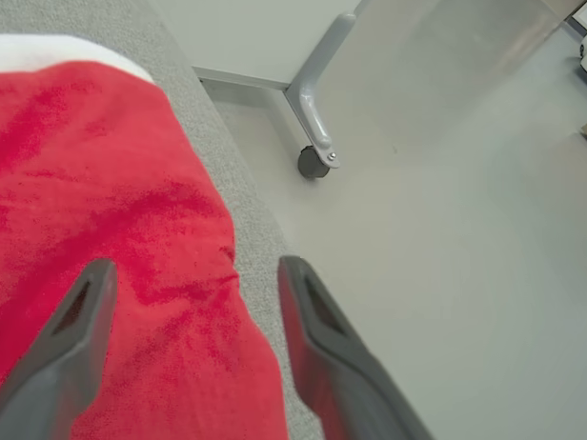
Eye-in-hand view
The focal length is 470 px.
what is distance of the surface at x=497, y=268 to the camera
~4.6 feet
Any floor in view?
Yes
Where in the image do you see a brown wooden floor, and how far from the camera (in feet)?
Brown wooden floor not visible
